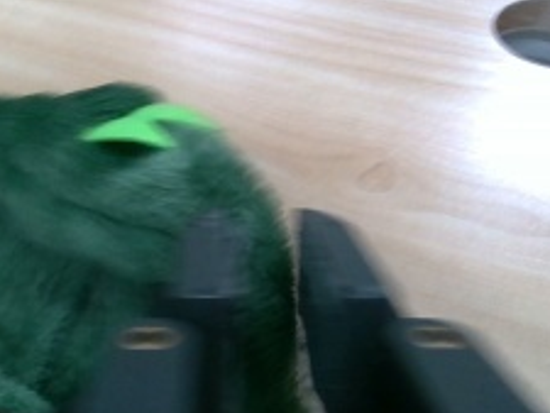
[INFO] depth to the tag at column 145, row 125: 10.5 cm
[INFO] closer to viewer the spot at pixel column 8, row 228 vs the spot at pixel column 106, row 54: the spot at pixel column 8, row 228
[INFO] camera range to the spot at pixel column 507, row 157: 19.6 cm
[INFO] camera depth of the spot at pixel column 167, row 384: 5.9 cm
